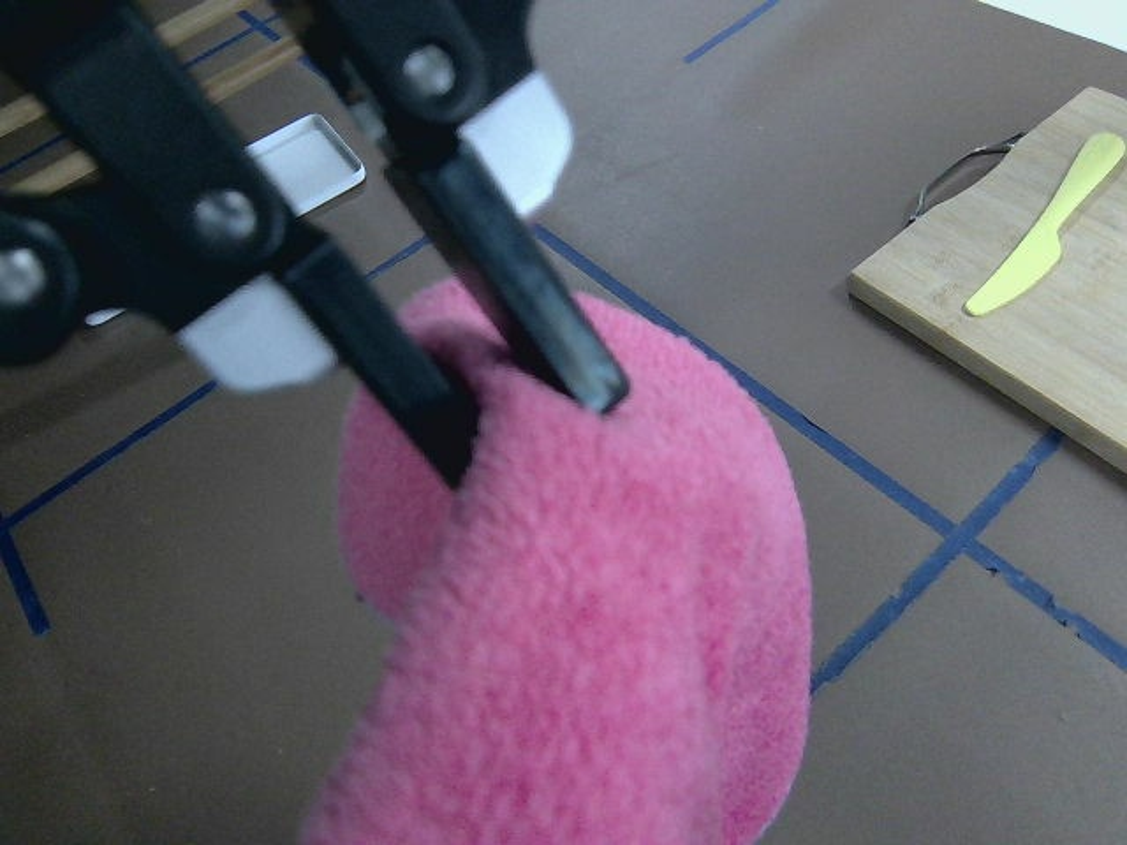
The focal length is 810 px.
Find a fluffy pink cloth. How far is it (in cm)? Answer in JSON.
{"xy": [596, 682], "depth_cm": 9.2}
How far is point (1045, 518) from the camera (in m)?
0.402
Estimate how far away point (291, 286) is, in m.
0.098
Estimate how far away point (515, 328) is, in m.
0.104
